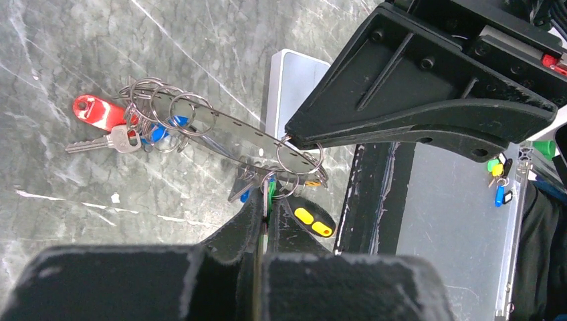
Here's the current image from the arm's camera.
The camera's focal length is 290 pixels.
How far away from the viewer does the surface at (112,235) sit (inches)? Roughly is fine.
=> 9 inches
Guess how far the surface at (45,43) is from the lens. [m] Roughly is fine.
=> 0.21 meters
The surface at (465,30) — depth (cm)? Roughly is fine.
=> 15 centimeters
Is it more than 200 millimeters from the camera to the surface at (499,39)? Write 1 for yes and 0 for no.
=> 0
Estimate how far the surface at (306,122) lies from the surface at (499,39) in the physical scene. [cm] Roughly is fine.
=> 10 centimeters
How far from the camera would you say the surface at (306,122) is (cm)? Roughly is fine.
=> 14 centimeters
